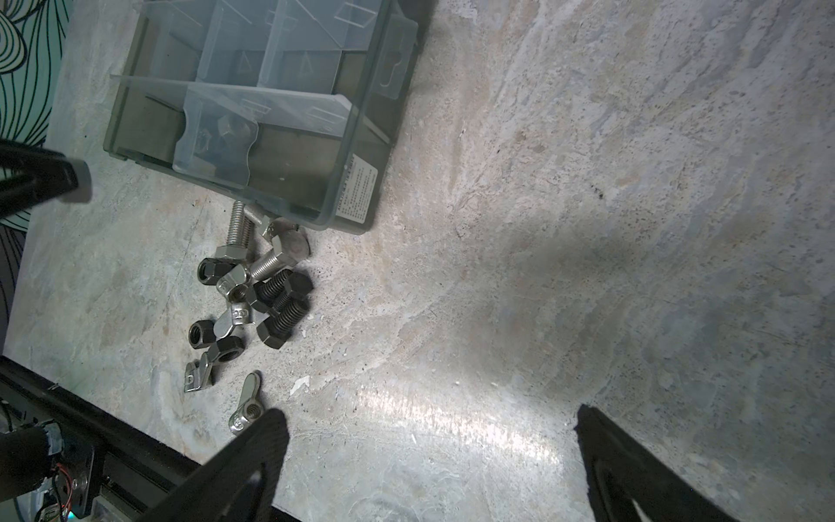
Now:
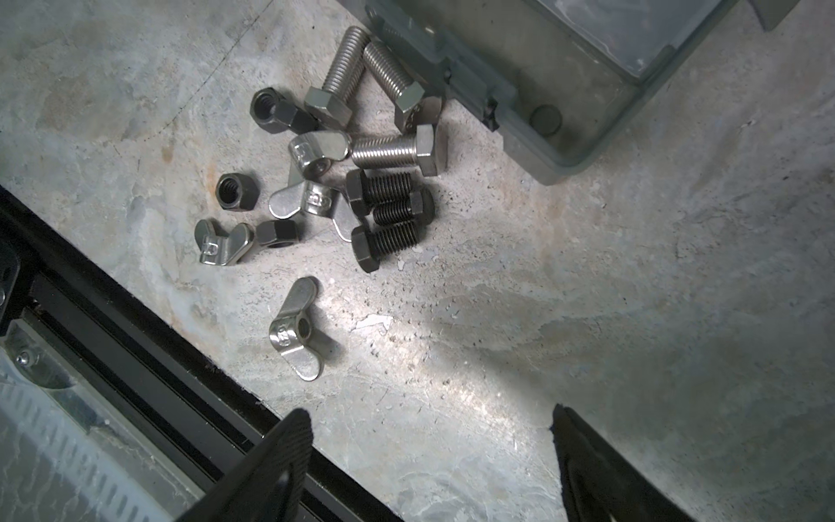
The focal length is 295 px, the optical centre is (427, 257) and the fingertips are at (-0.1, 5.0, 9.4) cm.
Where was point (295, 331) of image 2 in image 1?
[245, 415]
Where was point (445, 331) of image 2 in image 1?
[343, 369]
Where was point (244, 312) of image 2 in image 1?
[224, 420]
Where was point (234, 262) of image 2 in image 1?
[208, 384]
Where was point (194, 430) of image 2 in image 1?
out of view
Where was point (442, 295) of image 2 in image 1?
[333, 342]
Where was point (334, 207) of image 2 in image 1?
[251, 314]
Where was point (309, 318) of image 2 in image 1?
[260, 403]
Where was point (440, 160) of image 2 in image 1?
[297, 251]
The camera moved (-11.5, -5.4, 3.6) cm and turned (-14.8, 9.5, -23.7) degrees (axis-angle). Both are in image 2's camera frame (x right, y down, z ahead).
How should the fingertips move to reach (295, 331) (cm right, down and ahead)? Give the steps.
Same point in image 1: (245, 415)
Lens distortion: small
With the camera's turn undone = (245, 415) rotated by (14.8, -9.5, 23.7) degrees = (148, 245)
Parallax in x = 148 − 295 = -147 px
Pixels from centre = 148 − 427 = -279 px
Depth = (focal length × move right − pixels from centre × move ahead) / parallax = (295 × (-11.5) − (-279) × 3.6) / (-147) = (-3392.5 − (-1004.4)) / (-147) = -2388.1 / (-147) = 16.2 cm
Right of the camera ≈ -7.3 cm
Down from the camera ≈ 3.9 cm
From the fingertips = (right, down, depth) − fingertips = (-7.3, 3.9, 16.2) − (-0.1, 5.0, 9.4) = (-7.2, -1.1, 6.8) cm
If I closed now, would that point be between the fingertips? no
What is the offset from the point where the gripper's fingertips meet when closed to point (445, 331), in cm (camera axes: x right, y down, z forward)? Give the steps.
Same point in image 1: (343, 369)
Lens distortion: small
With the camera's turn undone = (343, 369) rotated by (14.8, -9.5, 23.7) degrees = (269, 241)
Parallax in x = 269 − 445 = -176 px
Pixels from centre = 269 − 427 = -158 px
Depth = (focal length × move right − pixels from centre × move ahead) / parallax = (295 × (-11.5) − (-158) × 3.6) / (-176) = (-3392.5 − (-568.8)) / (-176) = -2823.7 / (-176) = 16.0 cm
Right of the camera ≈ 1.0 cm
Down from the camera ≈ 3.8 cm
From the fingertips = (right, down, depth) − fingertips = (1.0, 3.8, 16.0) − (-0.1, 5.0, 9.4) = (1.1, -1.2, 6.6) cm
If I closed now, would that point be between the fingertips? no
